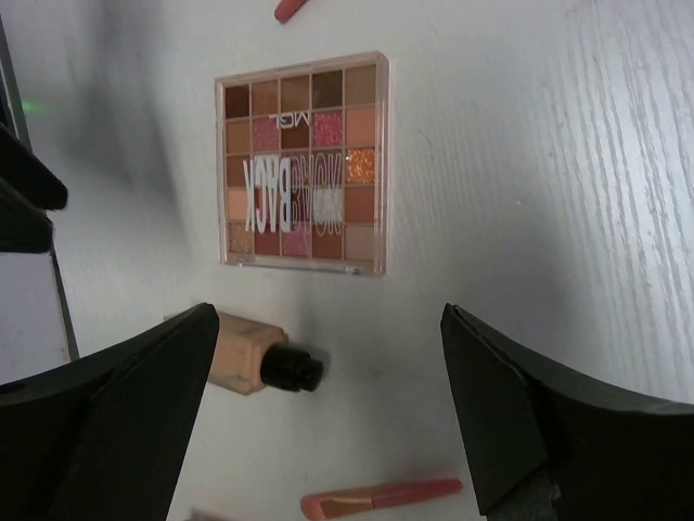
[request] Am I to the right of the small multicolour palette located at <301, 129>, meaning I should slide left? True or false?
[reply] true
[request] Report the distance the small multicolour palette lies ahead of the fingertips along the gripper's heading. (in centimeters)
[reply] 11.4 cm
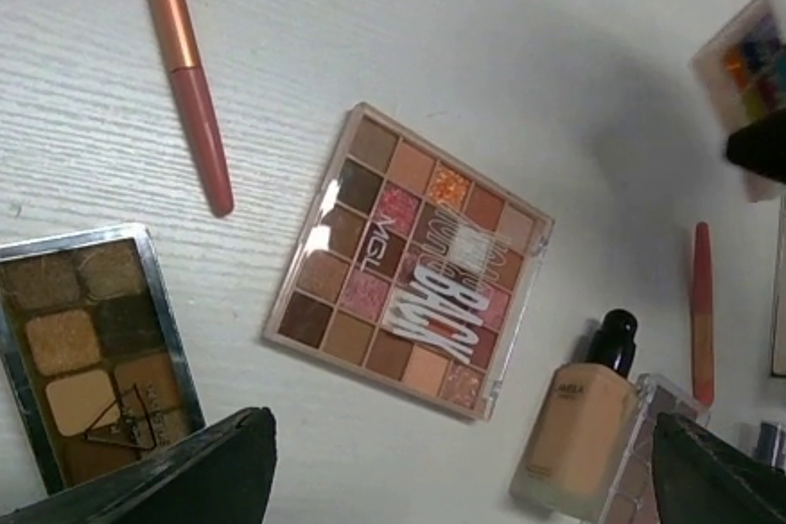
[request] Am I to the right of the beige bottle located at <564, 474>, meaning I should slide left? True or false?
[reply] false
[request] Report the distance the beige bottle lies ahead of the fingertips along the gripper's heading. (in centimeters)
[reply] 7.4 cm
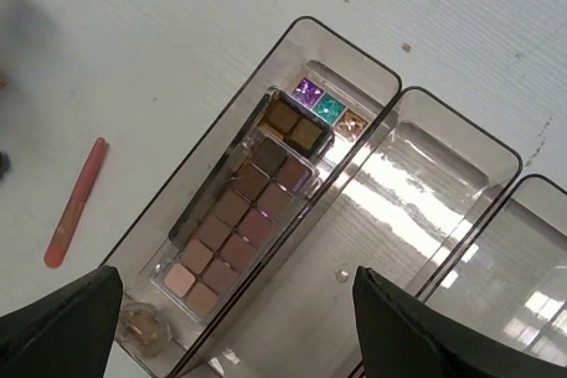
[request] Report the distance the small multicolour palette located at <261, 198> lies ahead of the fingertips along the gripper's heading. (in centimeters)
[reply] 13.4 cm
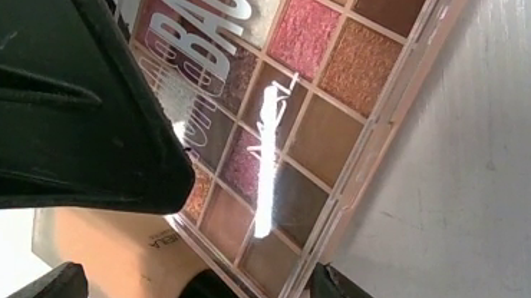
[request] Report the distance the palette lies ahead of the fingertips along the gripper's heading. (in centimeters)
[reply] 5.0 cm
